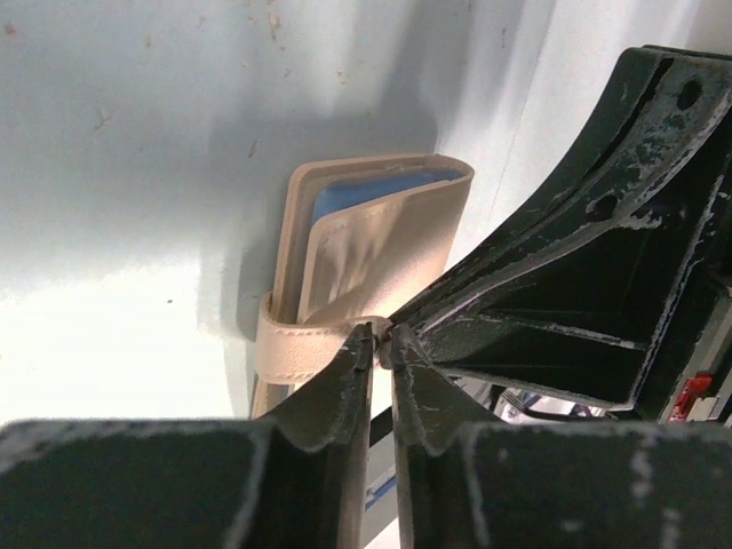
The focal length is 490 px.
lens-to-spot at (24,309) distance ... 10.4 cm.
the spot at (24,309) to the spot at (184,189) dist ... 4.1 cm.
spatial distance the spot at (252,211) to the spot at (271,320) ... 3.2 cm.
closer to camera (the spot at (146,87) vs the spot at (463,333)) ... The spot at (146,87).
